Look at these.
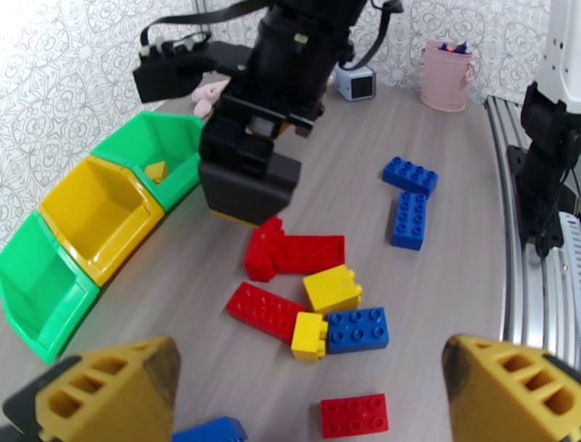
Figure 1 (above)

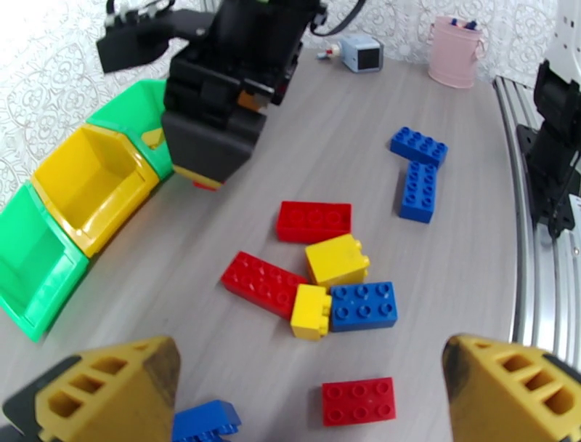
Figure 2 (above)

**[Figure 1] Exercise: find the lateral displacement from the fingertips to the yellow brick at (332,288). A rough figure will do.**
0.02 meters right.

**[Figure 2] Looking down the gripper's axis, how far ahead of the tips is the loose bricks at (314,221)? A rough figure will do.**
0.17 meters.

